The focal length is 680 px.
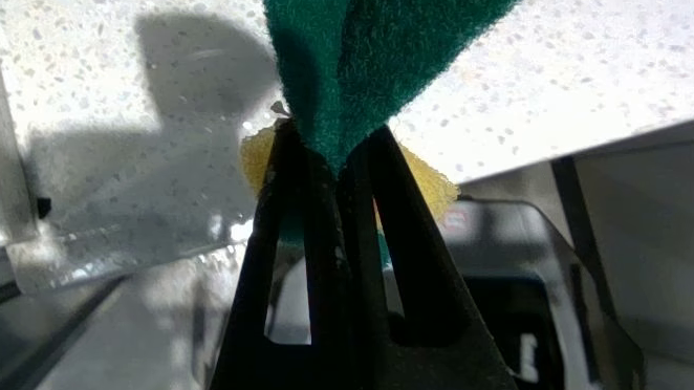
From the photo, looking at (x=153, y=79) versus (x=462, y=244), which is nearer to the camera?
(x=153, y=79)

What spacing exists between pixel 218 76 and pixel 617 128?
6.86 inches

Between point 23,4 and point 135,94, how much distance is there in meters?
0.058

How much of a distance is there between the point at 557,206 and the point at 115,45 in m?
0.960

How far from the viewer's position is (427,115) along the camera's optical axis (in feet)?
0.957

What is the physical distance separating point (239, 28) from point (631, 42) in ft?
0.568

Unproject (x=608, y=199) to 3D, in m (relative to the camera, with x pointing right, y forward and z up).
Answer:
(0.383, 1.060, -0.006)

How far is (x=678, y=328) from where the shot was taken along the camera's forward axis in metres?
0.986

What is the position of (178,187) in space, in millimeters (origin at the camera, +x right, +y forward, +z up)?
(-68, 269, 3)

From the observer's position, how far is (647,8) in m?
0.316

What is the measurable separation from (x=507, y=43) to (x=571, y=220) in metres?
0.889

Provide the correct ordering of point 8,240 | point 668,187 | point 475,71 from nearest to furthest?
point 8,240 < point 475,71 < point 668,187

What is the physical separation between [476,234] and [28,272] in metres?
0.851

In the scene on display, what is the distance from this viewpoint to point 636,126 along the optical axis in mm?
312

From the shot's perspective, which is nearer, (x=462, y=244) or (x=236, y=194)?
(x=236, y=194)

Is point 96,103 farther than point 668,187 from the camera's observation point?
No

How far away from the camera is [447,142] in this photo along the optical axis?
11.54 inches

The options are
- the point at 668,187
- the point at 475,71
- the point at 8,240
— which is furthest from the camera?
the point at 668,187

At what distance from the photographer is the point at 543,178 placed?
112.7 centimetres

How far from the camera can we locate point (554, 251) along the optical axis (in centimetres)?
106.8

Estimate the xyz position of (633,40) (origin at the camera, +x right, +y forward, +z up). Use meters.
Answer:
(0.126, 0.314, 0.069)

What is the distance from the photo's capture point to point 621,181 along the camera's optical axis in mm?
1024

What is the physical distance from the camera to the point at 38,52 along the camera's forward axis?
25.9 centimetres
